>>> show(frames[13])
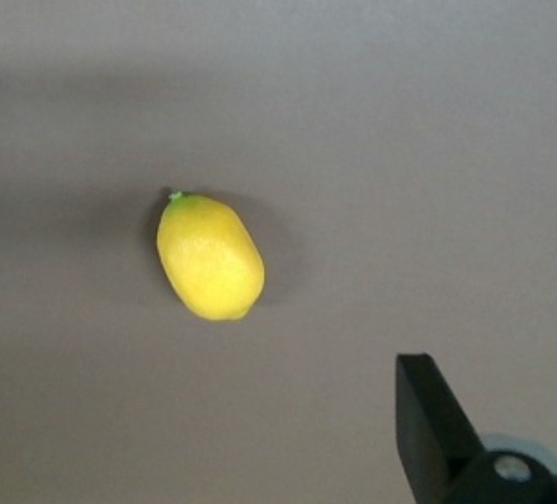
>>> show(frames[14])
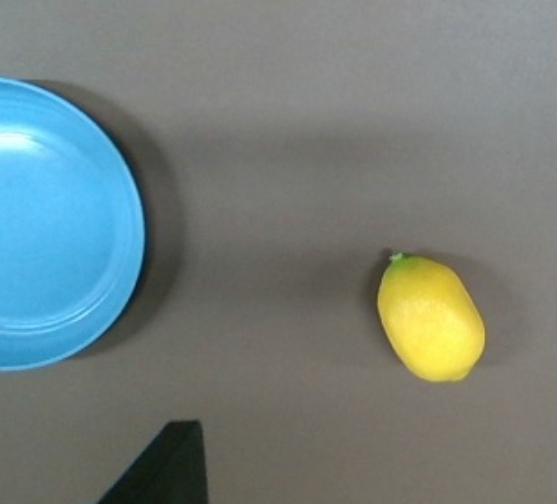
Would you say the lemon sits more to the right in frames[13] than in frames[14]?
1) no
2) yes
1
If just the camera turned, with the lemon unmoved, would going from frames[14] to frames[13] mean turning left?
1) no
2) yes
1
